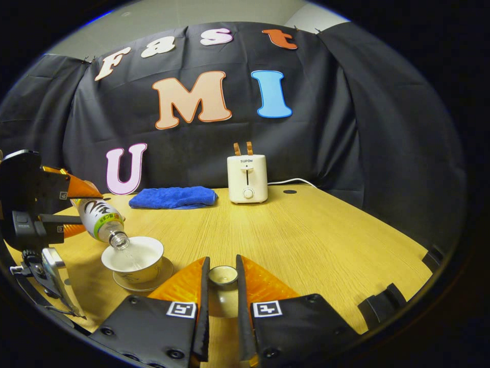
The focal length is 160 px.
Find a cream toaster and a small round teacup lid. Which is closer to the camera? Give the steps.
Cream toaster: at (247, 179), depth ≈ 52.1 cm
Small round teacup lid: at (222, 276), depth ≈ 12.6 cm
Comparison: 12.6 < 52.1
Closer to the camera: small round teacup lid
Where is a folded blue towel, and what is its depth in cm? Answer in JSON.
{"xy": [173, 196], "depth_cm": 58.9}
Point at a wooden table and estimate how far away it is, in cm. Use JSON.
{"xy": [314, 239], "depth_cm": 27.3}
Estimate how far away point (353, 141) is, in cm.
64.0
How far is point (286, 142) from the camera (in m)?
0.712
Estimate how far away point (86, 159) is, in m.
0.764
